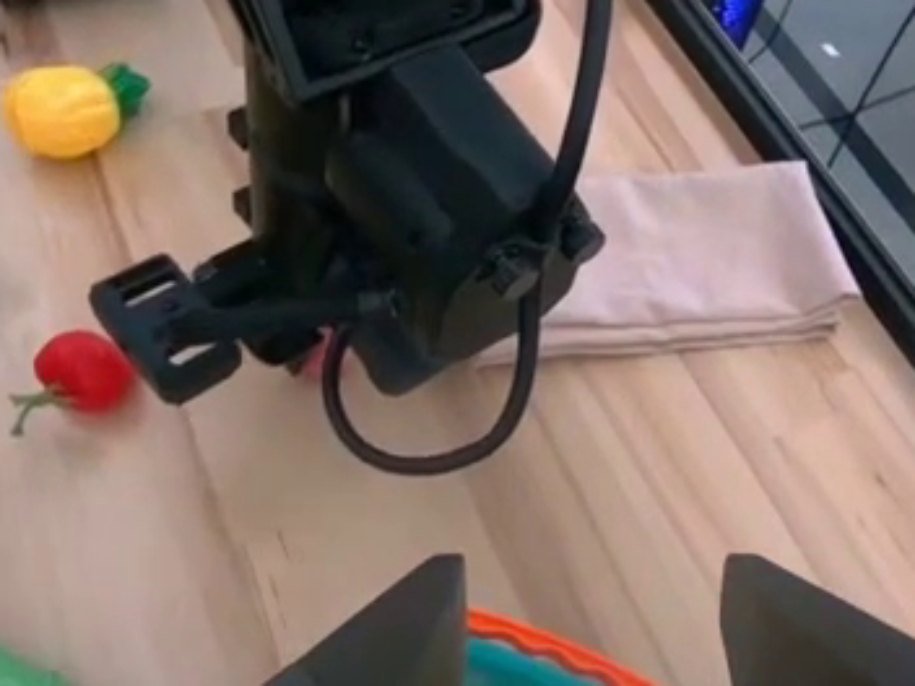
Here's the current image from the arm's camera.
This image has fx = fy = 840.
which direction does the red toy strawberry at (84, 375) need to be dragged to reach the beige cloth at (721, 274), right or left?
Right.
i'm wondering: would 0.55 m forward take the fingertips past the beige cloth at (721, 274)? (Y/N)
Y.
